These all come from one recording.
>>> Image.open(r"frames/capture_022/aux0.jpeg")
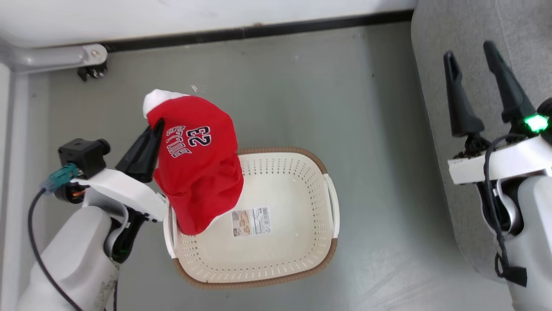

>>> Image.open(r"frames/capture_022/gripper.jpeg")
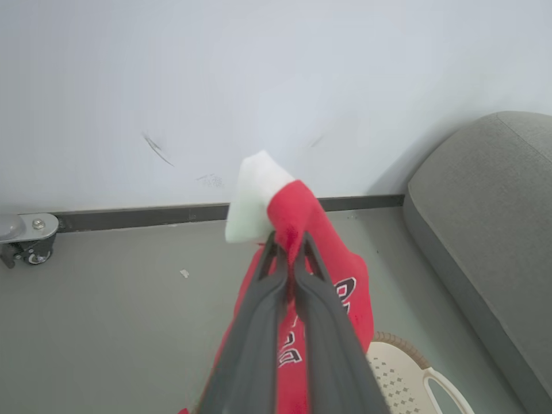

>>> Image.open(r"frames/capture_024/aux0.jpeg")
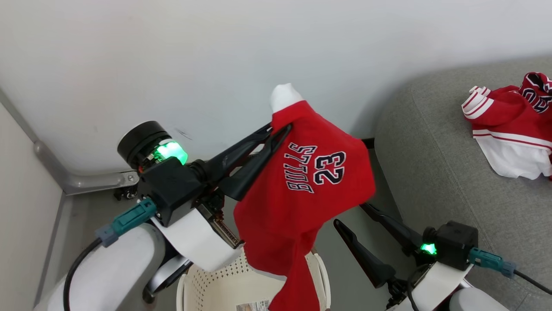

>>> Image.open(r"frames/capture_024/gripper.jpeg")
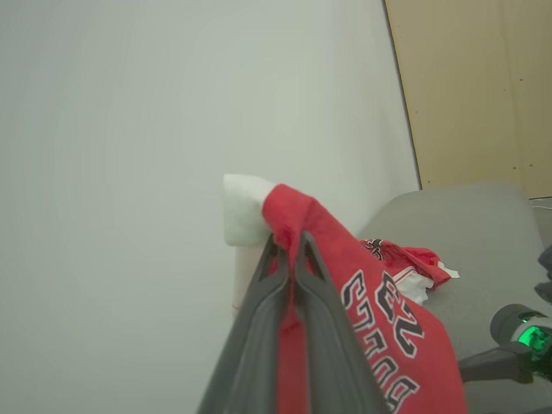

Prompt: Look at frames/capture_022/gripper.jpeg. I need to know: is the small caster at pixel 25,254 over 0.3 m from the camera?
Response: yes

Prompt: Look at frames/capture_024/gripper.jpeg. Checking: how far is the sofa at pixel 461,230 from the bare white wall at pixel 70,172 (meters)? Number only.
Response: 0.931

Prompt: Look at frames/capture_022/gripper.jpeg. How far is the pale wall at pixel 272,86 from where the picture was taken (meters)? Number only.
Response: 0.376

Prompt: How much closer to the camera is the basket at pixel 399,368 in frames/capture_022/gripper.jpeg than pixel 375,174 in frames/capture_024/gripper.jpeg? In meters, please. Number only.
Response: 0.970

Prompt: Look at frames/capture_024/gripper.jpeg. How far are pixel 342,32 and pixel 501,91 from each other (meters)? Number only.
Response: 0.905

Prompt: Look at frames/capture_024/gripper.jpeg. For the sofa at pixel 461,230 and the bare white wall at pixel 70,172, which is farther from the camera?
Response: sofa

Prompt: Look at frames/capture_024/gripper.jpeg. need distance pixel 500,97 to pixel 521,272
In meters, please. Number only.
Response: 1.258

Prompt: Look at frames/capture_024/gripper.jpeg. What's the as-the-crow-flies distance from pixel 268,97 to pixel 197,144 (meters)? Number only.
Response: 0.289

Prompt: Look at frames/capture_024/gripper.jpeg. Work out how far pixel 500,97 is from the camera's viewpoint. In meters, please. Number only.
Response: 1.333

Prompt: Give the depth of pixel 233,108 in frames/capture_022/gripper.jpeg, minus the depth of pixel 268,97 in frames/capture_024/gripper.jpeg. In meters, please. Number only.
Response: -0.402

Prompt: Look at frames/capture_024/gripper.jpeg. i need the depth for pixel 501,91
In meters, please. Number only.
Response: 1.319

